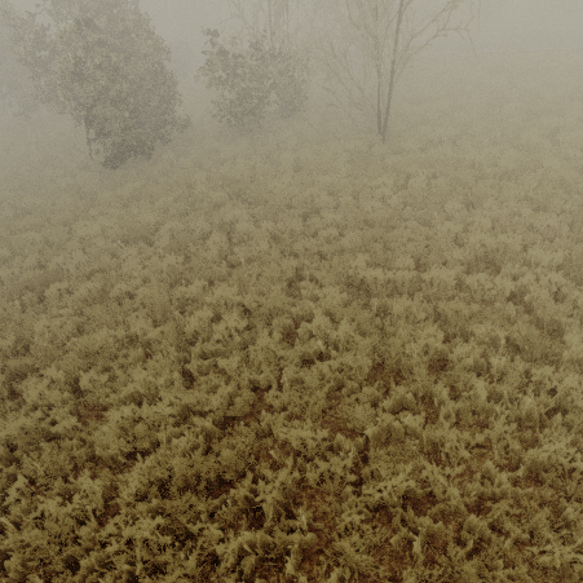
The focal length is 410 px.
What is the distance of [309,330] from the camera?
24.3ft

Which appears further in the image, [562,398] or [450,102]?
[450,102]

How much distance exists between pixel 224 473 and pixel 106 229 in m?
9.38

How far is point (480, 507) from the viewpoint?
173 inches

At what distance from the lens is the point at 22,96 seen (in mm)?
30546

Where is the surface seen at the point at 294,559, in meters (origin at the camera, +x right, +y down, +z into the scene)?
(0.03, 2.89, 4.16)

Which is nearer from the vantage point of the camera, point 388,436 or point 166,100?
point 388,436

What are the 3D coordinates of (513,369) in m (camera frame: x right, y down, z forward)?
(3.28, 1.15, 5.77)

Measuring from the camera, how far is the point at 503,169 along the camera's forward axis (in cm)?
1139

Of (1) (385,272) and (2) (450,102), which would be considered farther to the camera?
(2) (450,102)

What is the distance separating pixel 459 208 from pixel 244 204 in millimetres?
6123

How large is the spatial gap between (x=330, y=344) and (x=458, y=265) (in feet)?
10.2

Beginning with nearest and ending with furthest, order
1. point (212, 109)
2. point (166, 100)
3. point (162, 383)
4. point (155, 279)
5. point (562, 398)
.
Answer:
point (562, 398)
point (162, 383)
point (155, 279)
point (166, 100)
point (212, 109)

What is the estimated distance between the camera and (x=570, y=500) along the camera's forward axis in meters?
4.13

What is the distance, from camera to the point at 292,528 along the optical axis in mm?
4433

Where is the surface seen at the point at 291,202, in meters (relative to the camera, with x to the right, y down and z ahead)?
(0.05, -2.61, 12.91)

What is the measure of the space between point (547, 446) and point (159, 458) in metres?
4.84

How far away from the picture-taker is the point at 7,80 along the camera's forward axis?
98.4 ft

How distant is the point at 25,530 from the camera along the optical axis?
4974 mm

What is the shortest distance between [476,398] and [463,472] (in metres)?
1.14

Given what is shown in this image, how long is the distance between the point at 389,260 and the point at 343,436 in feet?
13.4

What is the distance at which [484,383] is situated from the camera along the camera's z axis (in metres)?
5.47

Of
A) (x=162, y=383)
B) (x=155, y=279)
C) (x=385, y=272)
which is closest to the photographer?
(x=162, y=383)
